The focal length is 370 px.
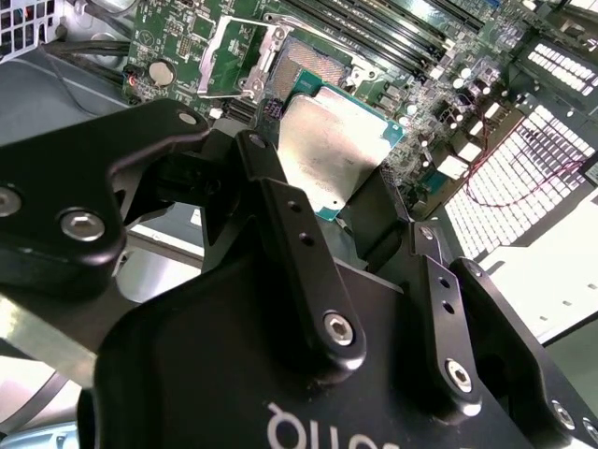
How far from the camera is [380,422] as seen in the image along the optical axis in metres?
0.066

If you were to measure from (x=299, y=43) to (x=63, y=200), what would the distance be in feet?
0.889

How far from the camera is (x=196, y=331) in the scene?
63 millimetres

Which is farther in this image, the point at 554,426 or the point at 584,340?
the point at 584,340

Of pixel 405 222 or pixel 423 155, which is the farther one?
pixel 423 155

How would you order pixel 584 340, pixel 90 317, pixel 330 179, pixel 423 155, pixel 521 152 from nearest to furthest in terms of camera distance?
pixel 90 317, pixel 330 179, pixel 521 152, pixel 423 155, pixel 584 340

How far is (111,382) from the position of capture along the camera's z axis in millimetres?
54

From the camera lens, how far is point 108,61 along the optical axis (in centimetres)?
32.9

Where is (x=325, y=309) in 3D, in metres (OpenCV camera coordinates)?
(0.005, 0.016, 0.070)

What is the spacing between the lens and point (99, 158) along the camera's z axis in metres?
0.077

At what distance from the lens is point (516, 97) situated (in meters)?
0.303

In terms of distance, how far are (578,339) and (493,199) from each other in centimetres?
200.1

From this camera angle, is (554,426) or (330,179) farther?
(330,179)

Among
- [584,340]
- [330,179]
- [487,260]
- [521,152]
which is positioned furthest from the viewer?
[584,340]

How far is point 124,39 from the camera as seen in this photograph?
0.317 meters

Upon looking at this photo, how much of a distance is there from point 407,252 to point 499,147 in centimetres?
24.0

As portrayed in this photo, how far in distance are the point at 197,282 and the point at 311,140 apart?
8.9 cm

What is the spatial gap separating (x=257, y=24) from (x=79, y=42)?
0.155 metres

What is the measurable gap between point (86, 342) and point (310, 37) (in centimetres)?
28.9

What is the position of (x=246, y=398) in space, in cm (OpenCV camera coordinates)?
(-0.8, 2.7, 5.8)

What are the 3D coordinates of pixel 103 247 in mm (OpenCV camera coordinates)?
(-33, 4, 63)

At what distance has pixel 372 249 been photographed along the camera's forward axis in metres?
0.143

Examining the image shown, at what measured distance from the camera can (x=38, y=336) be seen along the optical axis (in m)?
0.062
